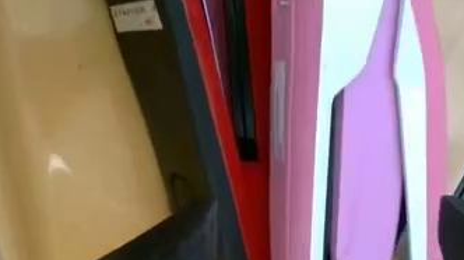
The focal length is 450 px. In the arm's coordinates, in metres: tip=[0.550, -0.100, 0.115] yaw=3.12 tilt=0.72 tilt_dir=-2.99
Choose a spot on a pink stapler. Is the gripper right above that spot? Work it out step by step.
Pink stapler: at (344, 109)
Going straight down, the gripper lands at: (178, 154)
Error right in the image ≈ 0.040 m
Error up in the image ≈ 0.018 m
Image right, in the arm's axes = (cos(yaw), sin(yaw)) = (cos(3.12), sin(3.12)) = (-1.000, 0.022)
Image up, in the arm's axes = (-sin(yaw), cos(yaw)) = (-0.022, -1.000)
Move = error right × image right + error up × image up = 0.040 × (-1.000, 0.022) + 0.018 × (-0.022, -1.000) = (-0.040, -0.017) m
Goal = tip + move = (0.550, -0.100) + (-0.040, -0.017) = (0.510, -0.117) m
Distance to move = √((-0.040)² + (-0.017)²) = 0.043 m
Lined up (within 0.02 m)? 0.043 ≥ 0.02, so no
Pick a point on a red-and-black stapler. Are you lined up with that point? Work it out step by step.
Red-and-black stapler: at (218, 95)
Going straight down, the gripper lands at: (178, 154)
Error right in the image ≈ 0.009 m
Error up in the image ≈ 0.022 m
Image right, in the arm's axes = (cos(yaw), sin(yaw)) = (cos(3.12), sin(3.12)) = (-1.000, 0.022)
Image up, in the arm's axes = (-sin(yaw), cos(yaw)) = (-0.022, -1.000)
Move = error right × image right + error up × image up = 0.009 × (-1.000, 0.022) + 0.022 × (-0.022, -1.000) = (-0.009, -0.022) m
Goal = tip + move = (0.550, -0.100) + (-0.009, -0.022) = (0.541, -0.122) m
Distance to move = √((-0.009)² + (-0.022)²) = 0.024 m
Lined up (within 0.02 m)? 0.024 ≥ 0.02, so no
